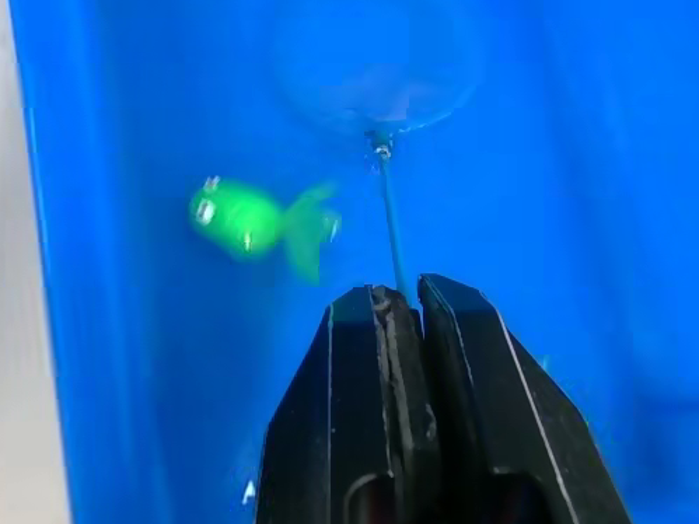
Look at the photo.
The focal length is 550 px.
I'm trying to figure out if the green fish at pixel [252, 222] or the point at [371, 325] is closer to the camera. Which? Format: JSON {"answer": "point at [371, 325]"}
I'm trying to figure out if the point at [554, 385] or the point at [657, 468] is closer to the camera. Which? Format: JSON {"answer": "point at [554, 385]"}
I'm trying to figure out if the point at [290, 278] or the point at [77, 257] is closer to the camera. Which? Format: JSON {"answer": "point at [77, 257]"}
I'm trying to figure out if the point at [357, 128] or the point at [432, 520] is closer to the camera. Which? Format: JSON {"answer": "point at [432, 520]"}
